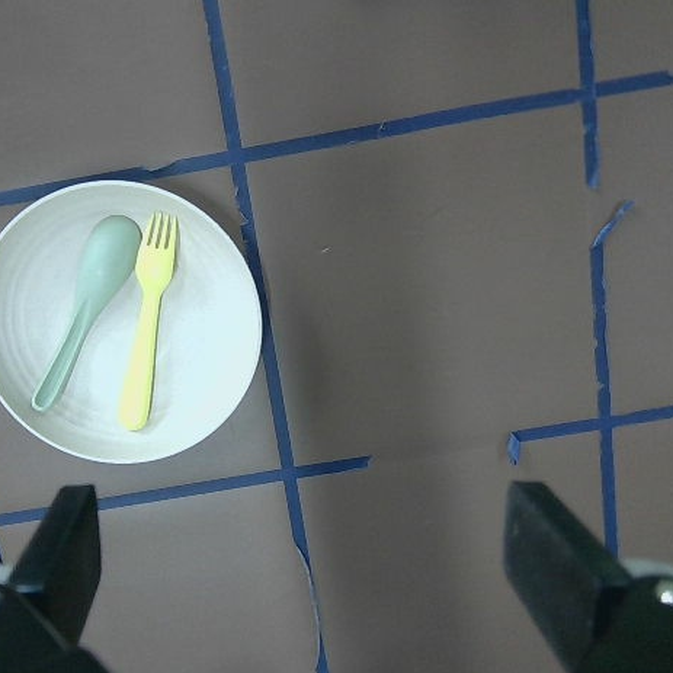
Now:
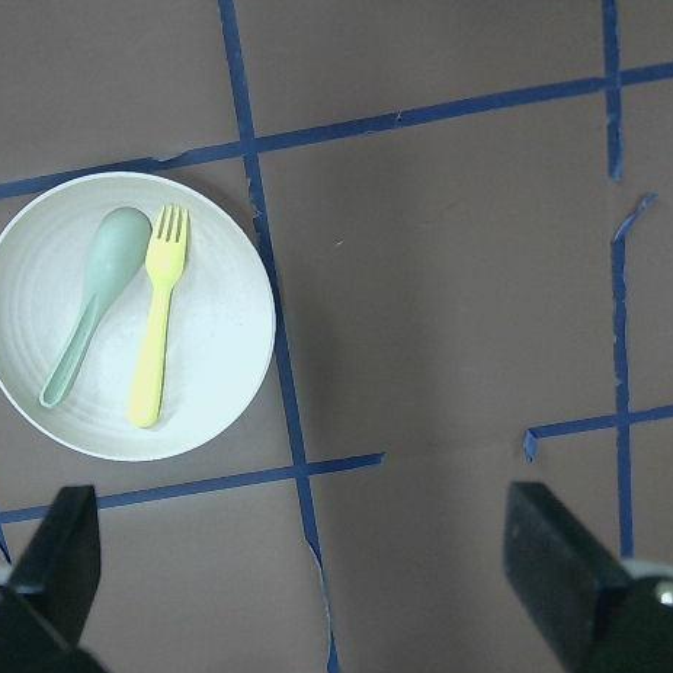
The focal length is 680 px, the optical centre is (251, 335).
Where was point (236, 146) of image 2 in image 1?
[223, 156]
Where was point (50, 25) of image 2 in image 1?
[43, 40]
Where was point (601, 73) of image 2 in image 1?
[576, 85]
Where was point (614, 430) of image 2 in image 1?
[597, 434]
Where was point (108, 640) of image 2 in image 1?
[106, 640]
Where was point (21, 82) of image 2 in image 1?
[15, 94]
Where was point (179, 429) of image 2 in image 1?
[168, 432]
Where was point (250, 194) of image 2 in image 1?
[238, 202]
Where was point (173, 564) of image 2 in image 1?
[164, 567]
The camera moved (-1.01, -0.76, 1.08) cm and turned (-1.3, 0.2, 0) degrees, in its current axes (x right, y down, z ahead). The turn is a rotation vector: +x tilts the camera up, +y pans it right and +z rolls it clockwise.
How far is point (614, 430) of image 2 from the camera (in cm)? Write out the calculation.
Match in image 1: (597, 434)
Lens distortion: small
Corrected for the turn = (597, 434) rotated by (1.3, -0.2, 0) degrees = (593, 418)
Shift in x = 593 - 614 = -21 px
Pixels from centre = 593 - 251 = 342 px
Depth = (focal length * move right - pixels from centre * move ahead) / shift = (680 * (-1.01) - 342 * 1.08) / (-21) = (-686.8 - 369.36) / (-21) = -1056.16 / (-21) = 50.3 cm
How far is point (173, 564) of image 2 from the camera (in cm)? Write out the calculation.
Match in image 1: (164, 567)
Lens distortion: small
Corrected for the turn = (164, 567) rotated by (1.3, -0.2, 0) degrees = (162, 550)
Shift in y = 550 - 564 = -14 px
Pixels from centre = 550 - 335 = 215 px
Depth = (focal length * move down - pixels from centre * move ahead) / shift = (680 * (-0.76) - 215 * 1.08) / (-14) = (-516.8 - 232.2) / (-14) = -749 / (-14) = 53.5 cm
